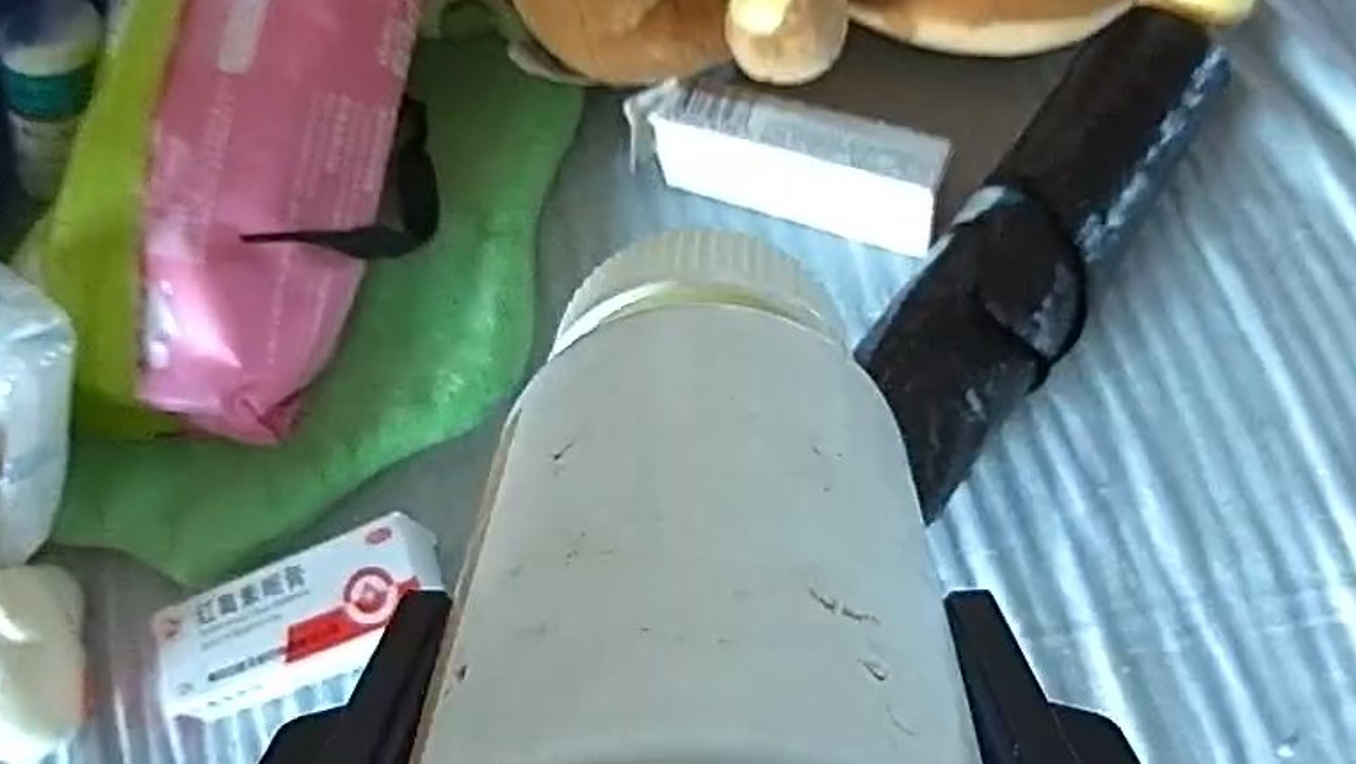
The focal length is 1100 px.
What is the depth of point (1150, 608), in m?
0.222
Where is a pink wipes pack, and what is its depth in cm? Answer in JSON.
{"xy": [276, 146], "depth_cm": 23.8}
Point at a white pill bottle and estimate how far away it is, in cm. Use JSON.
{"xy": [702, 643], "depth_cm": 8.2}
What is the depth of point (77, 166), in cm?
23.7
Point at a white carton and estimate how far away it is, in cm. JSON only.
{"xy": [792, 166], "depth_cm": 25.9}
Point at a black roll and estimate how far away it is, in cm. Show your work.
Pixel: (1057, 253)
Opposite edges: (969, 198), (1088, 286)
Span in pixels = √((1088 − 969)² + (286 − 198)²) = 148 px
Real span ≈ 3.3 cm
Distance from the camera = focal length × real span ÷ span in pixels = 1100 × 3.3 ÷ 148 = 24.5 cm
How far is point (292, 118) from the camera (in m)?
0.239
